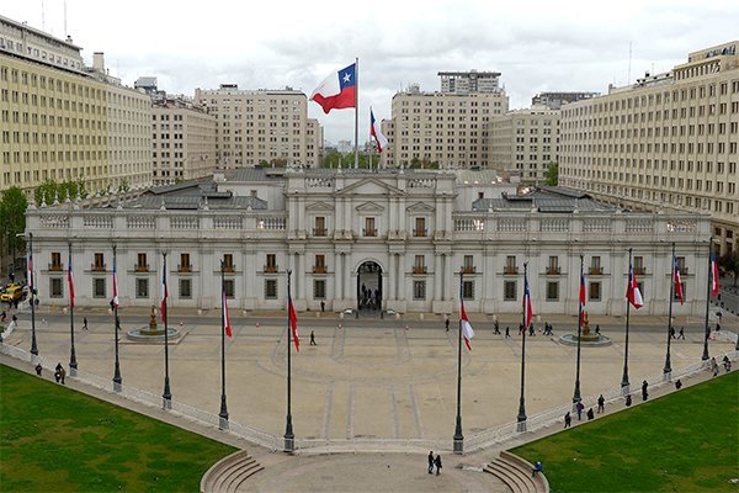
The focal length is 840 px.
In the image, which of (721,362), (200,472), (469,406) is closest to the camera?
(200,472)

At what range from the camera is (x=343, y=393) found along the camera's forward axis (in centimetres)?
6022

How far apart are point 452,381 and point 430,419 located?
368 inches

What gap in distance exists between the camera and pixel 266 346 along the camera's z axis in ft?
245

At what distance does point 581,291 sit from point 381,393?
16.2m

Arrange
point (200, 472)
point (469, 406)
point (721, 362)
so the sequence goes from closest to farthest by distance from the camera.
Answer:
point (200, 472), point (469, 406), point (721, 362)

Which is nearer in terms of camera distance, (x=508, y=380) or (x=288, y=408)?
(x=288, y=408)

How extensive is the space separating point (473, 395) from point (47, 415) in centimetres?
2872

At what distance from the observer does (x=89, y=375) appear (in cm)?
6244

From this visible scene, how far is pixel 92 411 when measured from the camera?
179 ft

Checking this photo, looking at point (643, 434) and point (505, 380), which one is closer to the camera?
point (643, 434)

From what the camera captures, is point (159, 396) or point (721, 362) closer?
point (159, 396)

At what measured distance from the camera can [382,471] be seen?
150ft

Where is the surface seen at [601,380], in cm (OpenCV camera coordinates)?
(1780, 1024, 6450)

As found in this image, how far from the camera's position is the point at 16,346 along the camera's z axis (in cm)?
7150

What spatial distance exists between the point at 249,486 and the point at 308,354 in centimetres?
2795

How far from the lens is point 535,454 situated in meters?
48.5

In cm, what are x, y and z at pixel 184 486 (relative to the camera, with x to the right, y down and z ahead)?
(-947, 1223, 4297)

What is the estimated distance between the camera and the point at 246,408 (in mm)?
56344

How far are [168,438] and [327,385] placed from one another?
50.4 ft

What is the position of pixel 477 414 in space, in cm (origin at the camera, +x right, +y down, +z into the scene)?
(714, 1114, 5575)

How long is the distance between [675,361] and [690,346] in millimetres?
6849

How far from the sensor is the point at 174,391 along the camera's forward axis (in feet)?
197
